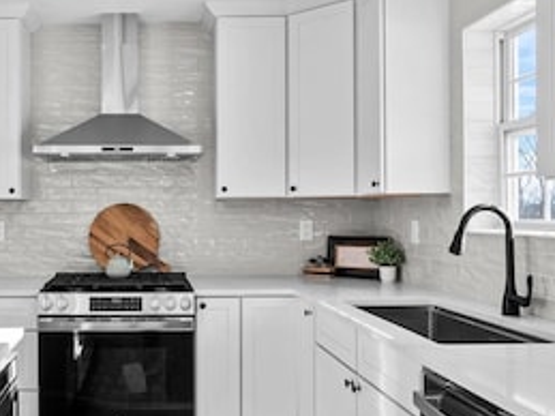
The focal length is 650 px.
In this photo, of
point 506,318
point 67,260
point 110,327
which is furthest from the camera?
point 67,260

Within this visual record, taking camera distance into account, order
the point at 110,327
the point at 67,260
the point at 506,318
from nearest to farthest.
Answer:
the point at 506,318, the point at 110,327, the point at 67,260

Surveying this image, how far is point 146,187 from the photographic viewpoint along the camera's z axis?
3.85 metres

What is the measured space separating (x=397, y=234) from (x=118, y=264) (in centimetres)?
155

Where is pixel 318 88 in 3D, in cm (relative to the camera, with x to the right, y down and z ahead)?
(19, -62, 353)

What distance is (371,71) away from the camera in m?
3.29

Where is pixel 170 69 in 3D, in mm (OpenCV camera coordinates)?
(-666, -842, 3908)

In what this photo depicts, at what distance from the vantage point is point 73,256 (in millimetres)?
3768

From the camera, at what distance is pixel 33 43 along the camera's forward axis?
3743 millimetres

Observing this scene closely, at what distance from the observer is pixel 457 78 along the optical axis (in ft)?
10.4

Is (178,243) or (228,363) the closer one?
(228,363)

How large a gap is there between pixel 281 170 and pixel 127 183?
3.06ft

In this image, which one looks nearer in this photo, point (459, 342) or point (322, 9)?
point (459, 342)

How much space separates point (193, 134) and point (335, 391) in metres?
1.84

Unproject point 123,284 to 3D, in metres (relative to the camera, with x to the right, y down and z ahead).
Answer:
(-0.78, 0.38, 3.16)

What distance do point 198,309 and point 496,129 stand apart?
5.15ft

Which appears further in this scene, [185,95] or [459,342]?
[185,95]

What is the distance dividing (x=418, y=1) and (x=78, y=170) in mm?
2051

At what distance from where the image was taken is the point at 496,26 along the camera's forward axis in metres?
3.01

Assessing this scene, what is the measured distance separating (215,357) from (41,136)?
67.3 inches

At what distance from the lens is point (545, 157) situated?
1.99 meters

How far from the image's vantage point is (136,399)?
307 cm

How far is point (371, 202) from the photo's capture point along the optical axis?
4.08m
